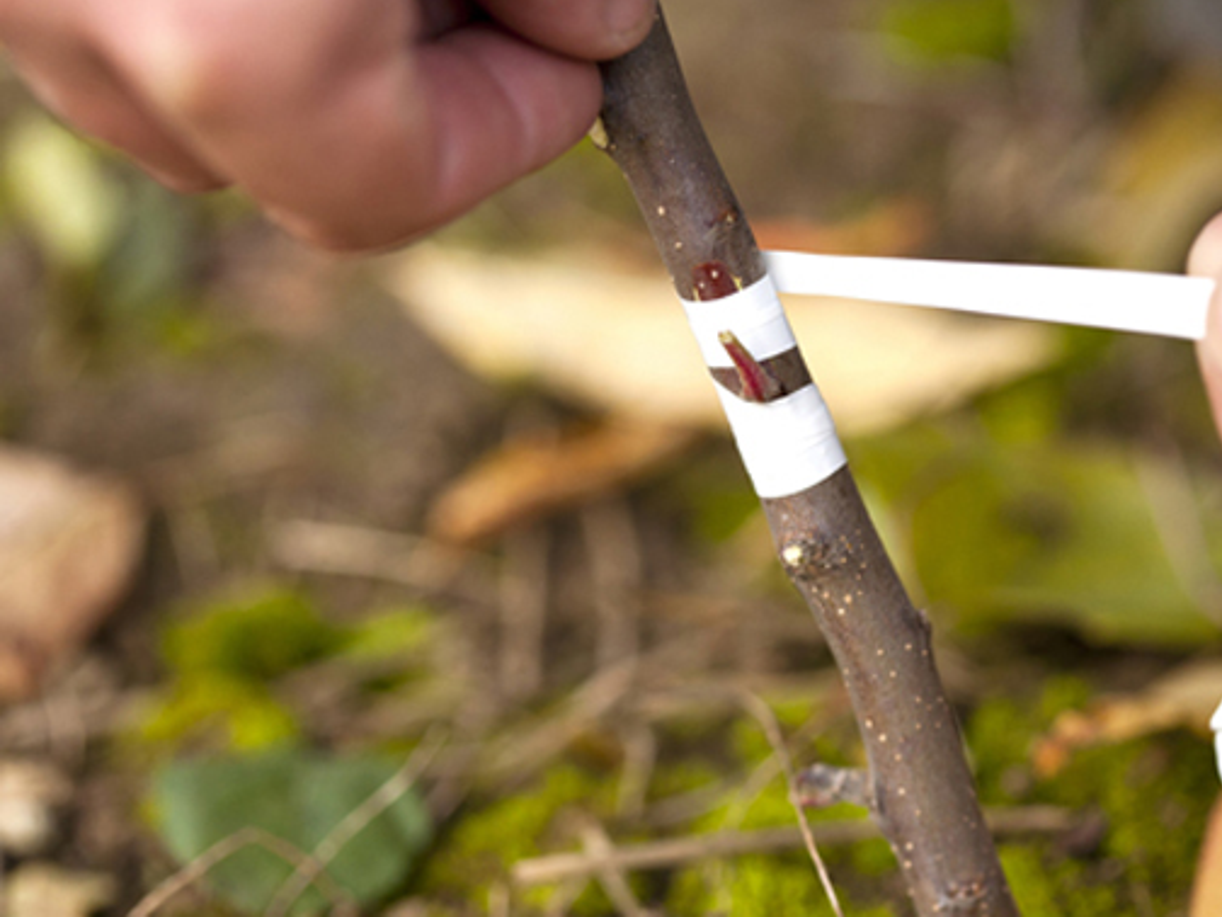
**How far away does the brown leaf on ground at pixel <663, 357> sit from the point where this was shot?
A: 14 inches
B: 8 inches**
A

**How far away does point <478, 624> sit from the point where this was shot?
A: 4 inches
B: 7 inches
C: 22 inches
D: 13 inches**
D

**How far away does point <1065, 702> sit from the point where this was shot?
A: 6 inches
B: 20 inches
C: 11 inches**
C

